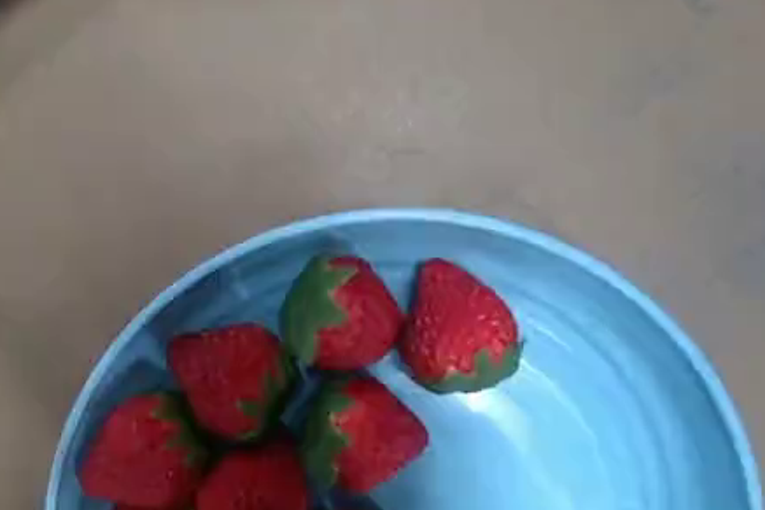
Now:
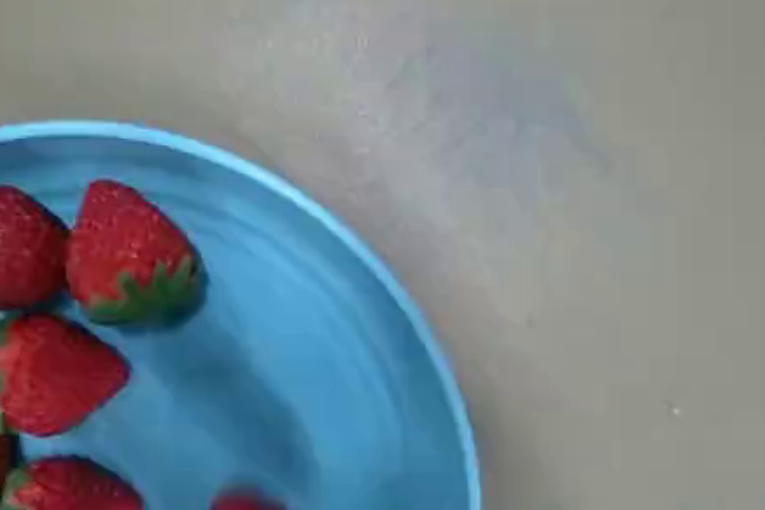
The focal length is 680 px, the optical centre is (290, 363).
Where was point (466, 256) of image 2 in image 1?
[737, 356]
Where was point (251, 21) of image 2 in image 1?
[574, 129]
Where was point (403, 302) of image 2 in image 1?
[720, 400]
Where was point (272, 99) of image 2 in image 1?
[583, 199]
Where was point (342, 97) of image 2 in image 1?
[646, 204]
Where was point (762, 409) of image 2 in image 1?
out of view
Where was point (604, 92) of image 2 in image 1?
out of view
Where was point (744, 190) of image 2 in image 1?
out of view
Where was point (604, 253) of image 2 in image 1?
out of view
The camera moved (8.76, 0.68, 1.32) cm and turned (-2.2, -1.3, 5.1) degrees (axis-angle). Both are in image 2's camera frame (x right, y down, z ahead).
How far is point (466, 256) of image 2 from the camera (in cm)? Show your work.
In image 1: (737, 356)
Lens distortion: small
Without the rotation = (737, 356) rotated by (2.2, 1.3, -5.1) degrees = (757, 288)
Disparity in x = 757 - 466 = 291 px
Pixels from centre = 757 - 290 = 467 px
Depth = (focal length · move right - pixels from centre · move ahead) / disparity = (680 · 8.76 - 467 · 1.32) / 291 = (5956.8 - 616.44) / 291 = 5340.36 / 291 = 18.4 cm
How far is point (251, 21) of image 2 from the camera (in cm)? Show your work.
In image 1: (574, 129)
Lens distortion: small
Without the rotation = (574, 129) rotated by (2.2, 1.3, -5.1) degrees = (573, 71)
Disparity in x = 573 - 251 = 322 px
Pixels from centre = 573 - 290 = 283 px
Depth = (focal length · move right - pixels from centre · move ahead) / disparity = (680 · 8.76 - 283 · 1.32) / 322 = (5956.8 - 373.56) / 322 = 5583.24 / 322 = 17.3 cm
